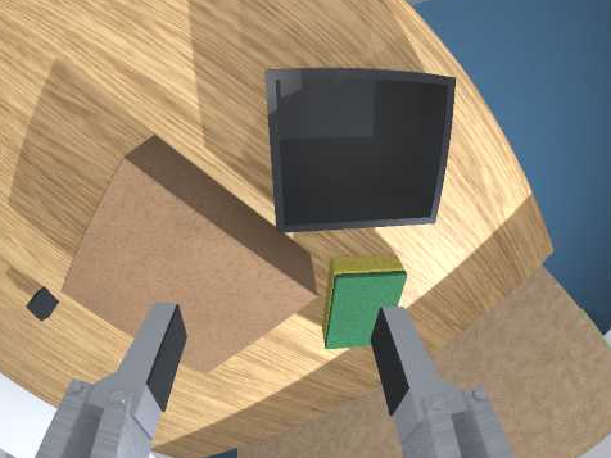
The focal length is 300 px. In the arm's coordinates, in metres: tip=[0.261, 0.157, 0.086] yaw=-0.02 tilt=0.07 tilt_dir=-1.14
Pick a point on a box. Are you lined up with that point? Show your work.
Box: at (186, 258)
Where the gripper would land: (276, 211)
Offset right in the picture ≈ -0.057 m
Offset up in the picture ≈ -0.026 m
Picture right, in the arm's axes = (cos(yaw), sin(yaw)) = (cos(-0.02), sin(-0.02)) = (1.000, -0.020)
Picture up, in the arm's axes = (-sin(yaw), cos(yaw)) = (0.020, 1.000)
Move = offset right × picture right + offset up × picture up = -0.057 × (1.000, -0.020) + (-0.026) × (0.020, 1.000) = (-0.058, -0.025) m
Goal = tip + move = (0.261, 0.157) + (-0.058, -0.025) = (0.203, 0.132) m
Distance to move = √((-0.058)² + (-0.025)²) = 0.063 m
Lined up (within 0.02 m)? 0.063 ≥ 0.02, so no
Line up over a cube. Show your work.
Cube: at (43, 304)
Where the gripper would land: (276, 211)
Offset right in the picture ≈ -0.269 m
Offset up in the picture ≈ -0.126 m
Picture right, in the arm's axes = (cos(yaw), sin(yaw)) = (cos(-0.02), sin(-0.02)) = (1.000, -0.020)
Picture up, in the arm's axes = (-sin(yaw), cos(yaw)) = (0.020, 1.000)
Move = offset right × picture right + offset up × picture up = -0.269 × (1.000, -0.020) + (-0.126) × (0.020, 1.000) = (-0.272, -0.121) m
Goal = tip + move = (0.261, 0.157) + (-0.272, -0.121) = (-0.011, 0.036) m
Distance to move = √((-0.272)² + (-0.121)²) = 0.298 m
Lined up to begin with (within 0.02 m)? 0.298 ≥ 0.02, so no
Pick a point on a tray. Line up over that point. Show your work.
Tray: at (357, 146)
Where the gripper would land: (276, 211)
Offset right in the picture ≈ 0.056 m
Offset up in the picture ≈ 0.033 m
Picture right, in the arm's axes = (cos(yaw), sin(yaw)) = (cos(-0.02), sin(-0.02)) = (1.000, -0.020)
Picture up, in the arm's axes = (-sin(yaw), cos(yaw)) = (0.020, 1.000)
Move = offset right × picture right + offset up × picture up = 0.056 × (1.000, -0.020) + 0.033 × (0.020, 1.000) = (0.057, 0.032) m
Goal = tip + move = (0.261, 0.157) + (0.057, 0.032) = (0.318, 0.189) m
Distance to move = √(0.057² + 0.032²) = 0.065 m
Lined up to begin with (within 0.02 m)? 0.065 ≥ 0.02, so no
